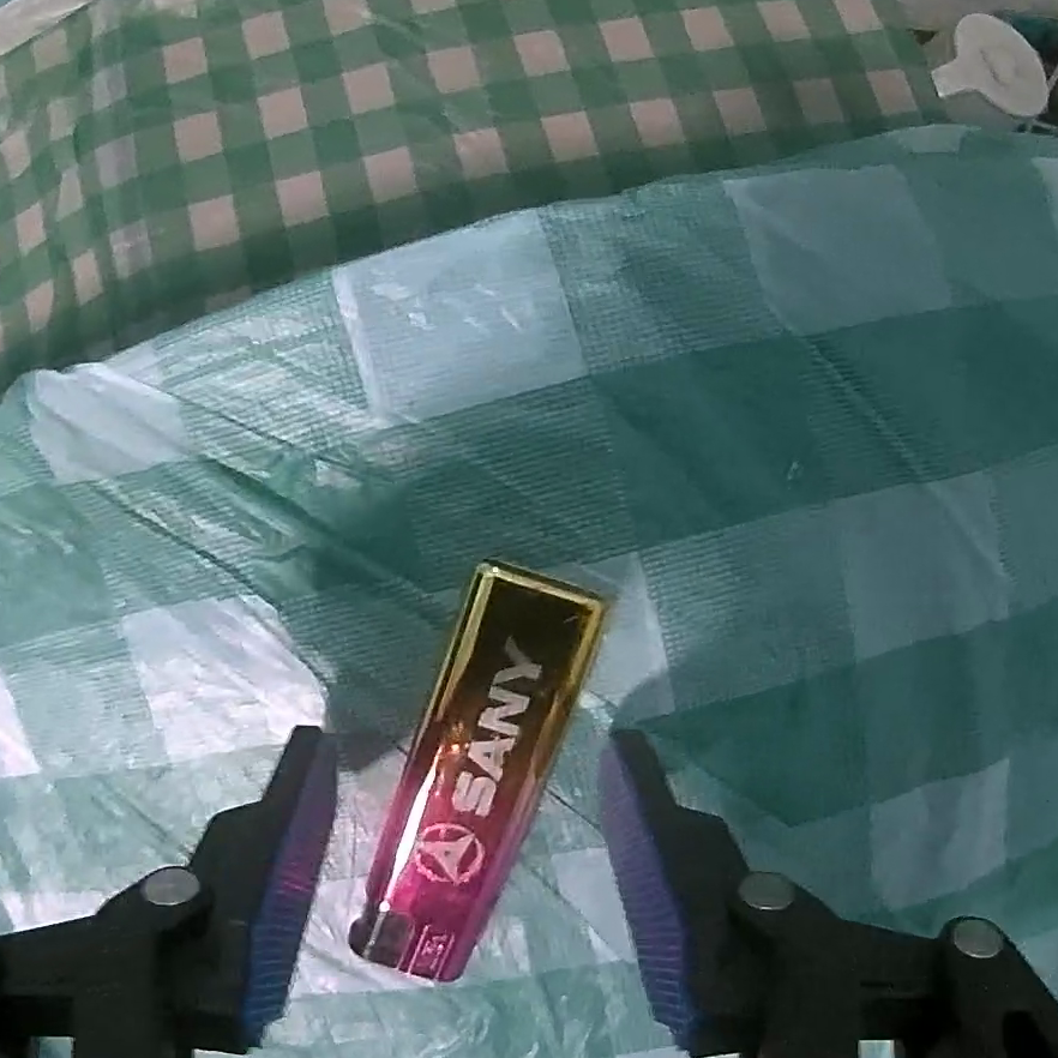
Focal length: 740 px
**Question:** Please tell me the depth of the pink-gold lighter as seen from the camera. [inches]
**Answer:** About 4.5 inches.

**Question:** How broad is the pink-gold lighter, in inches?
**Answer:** About 0.9 inches.

